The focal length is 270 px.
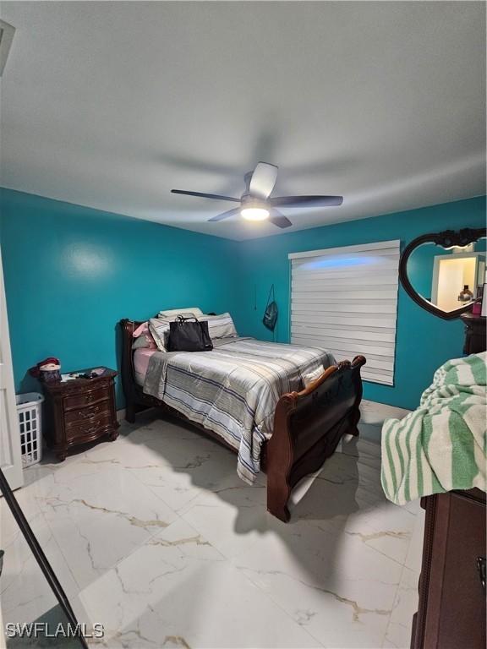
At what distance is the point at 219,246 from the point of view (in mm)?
4367

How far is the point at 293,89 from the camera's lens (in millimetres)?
1251

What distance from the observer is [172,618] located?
124 centimetres

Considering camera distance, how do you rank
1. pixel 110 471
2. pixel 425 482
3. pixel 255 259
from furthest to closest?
pixel 255 259 → pixel 110 471 → pixel 425 482

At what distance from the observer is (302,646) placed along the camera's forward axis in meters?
1.13

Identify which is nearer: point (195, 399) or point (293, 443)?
point (293, 443)

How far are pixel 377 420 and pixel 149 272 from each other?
3.25 metres

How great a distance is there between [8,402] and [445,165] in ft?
11.9

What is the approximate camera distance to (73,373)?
278 cm

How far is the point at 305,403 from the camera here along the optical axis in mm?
1828

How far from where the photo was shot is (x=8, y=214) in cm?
236

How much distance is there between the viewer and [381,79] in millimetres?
1191

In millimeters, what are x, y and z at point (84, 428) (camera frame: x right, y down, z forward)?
(-1480, 970, 2535)

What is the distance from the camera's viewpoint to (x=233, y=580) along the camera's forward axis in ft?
4.57

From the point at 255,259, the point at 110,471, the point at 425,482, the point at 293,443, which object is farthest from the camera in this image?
the point at 255,259

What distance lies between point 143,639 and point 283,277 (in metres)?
3.86

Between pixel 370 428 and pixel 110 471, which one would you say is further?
pixel 370 428

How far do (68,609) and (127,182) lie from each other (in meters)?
2.64

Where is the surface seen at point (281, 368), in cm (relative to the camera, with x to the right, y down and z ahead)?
(32, 38, 233)

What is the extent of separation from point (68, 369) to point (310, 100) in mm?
3022

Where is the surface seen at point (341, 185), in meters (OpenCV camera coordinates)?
(0.84, -1.19, 2.34)

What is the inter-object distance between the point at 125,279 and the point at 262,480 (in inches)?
100

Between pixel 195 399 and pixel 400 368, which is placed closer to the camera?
pixel 195 399
